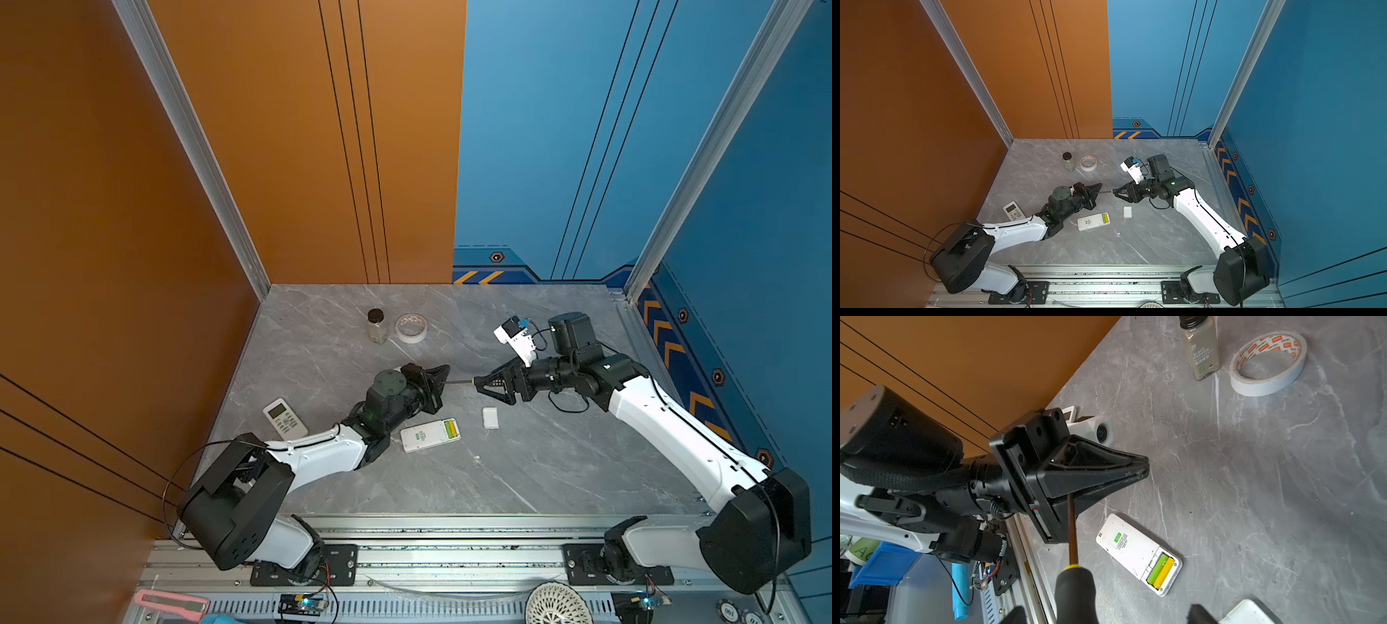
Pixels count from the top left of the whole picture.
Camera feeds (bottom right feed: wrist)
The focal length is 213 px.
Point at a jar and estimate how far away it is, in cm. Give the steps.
Pixel: (1201, 346)
Opposite edges: (1186, 346), (1217, 338)
Span in pixels = √((1217 - 1186)² + (346 - 338)²) = 32 px
Real span ≈ 4.8 cm
Depth = focal length × real span / span in pixels = 213 × 4.8 / 32 = 31.9 cm
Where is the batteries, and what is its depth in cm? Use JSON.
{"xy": [1162, 573], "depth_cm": 29.0}
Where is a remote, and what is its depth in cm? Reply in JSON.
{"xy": [1129, 546], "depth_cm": 32.8}
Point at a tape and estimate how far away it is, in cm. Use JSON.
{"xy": [1266, 385], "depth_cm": 30.6}
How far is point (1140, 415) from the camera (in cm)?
43.8
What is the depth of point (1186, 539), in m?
0.304
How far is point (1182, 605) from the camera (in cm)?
27.7
